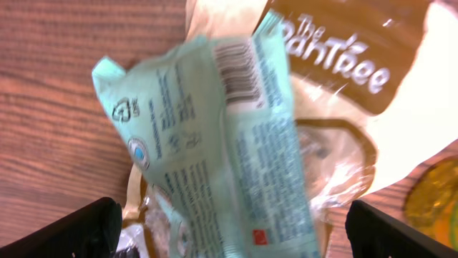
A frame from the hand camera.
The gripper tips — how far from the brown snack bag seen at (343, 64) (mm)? I estimate 103 mm.
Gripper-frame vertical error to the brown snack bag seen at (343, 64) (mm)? It's 47 mm up in the gripper's frame.
